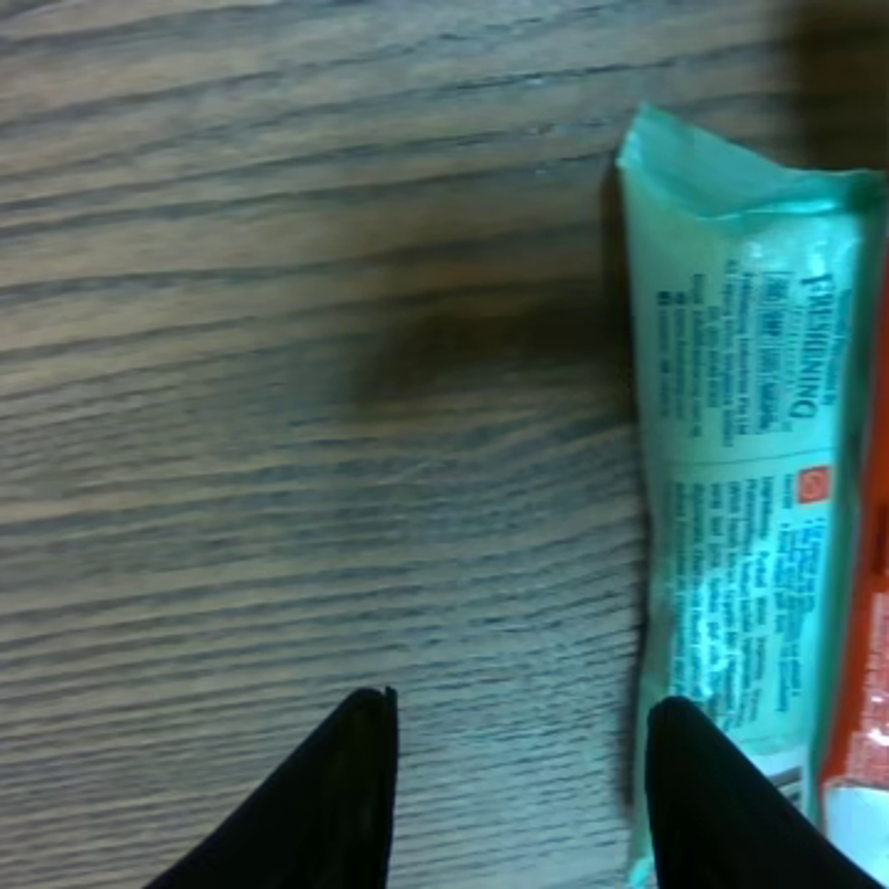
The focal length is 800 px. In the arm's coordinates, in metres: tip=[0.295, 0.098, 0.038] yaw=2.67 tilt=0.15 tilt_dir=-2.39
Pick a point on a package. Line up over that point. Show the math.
Package: at (751, 233)
Going straight down, the gripper lands at: (515, 568)
Gap right in the image ≈ 0.028 m
Gap up in the image ≈ 0.057 m
Image right, in the arm's axes = (cos(yaw), sin(yaw)) = (cos(2.67), sin(2.67)) = (-0.891, 0.454)
Image up, in the arm's axes = (-sin(yaw), cos(yaw)) = (-0.454, -0.891)
Move = gap right × image right + gap up × image up = 0.028 × (-0.891, 0.454) + 0.057 × (-0.454, -0.891) = (-0.051, -0.038) m
New position = tip + move = (0.295, 0.098) + (-0.051, -0.038) = (0.244, 0.060) m
Distance to move = √((-0.051)² + (-0.038)²) = 0.064 m
Lined up before moving (within 0.02 m)? 0.064 ≥ 0.02, so no
